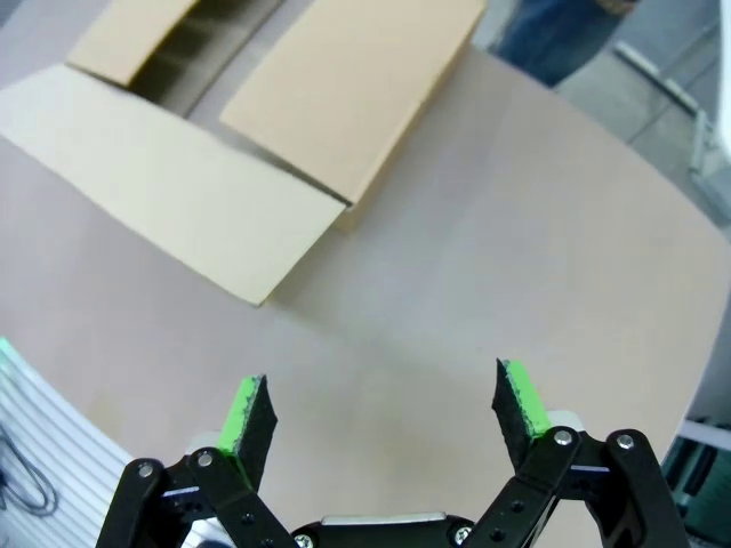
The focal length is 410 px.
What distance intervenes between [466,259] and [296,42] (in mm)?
254

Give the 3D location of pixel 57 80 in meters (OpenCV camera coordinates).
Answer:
(-0.294, -0.194, 0.286)

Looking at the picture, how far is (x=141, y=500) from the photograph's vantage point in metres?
0.080

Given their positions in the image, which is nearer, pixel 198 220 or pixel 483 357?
pixel 198 220

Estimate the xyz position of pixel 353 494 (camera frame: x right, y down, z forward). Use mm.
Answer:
(-12, 212, 381)

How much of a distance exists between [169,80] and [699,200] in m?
1.933

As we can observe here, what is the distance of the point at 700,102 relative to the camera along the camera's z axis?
1.347m

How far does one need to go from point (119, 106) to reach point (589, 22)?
0.991 meters

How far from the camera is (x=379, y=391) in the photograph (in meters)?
0.390

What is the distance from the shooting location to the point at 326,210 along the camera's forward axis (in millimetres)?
286

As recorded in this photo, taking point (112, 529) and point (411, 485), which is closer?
point (112, 529)

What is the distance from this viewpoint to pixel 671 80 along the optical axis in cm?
136.8

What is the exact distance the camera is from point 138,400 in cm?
38.3

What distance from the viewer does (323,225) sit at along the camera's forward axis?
10.76 inches

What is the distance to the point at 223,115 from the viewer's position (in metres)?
0.286

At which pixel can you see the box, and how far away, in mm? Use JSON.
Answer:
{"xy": [343, 80], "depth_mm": 298}

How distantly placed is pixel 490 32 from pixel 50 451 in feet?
5.923

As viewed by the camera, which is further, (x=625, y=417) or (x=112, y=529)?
(x=625, y=417)
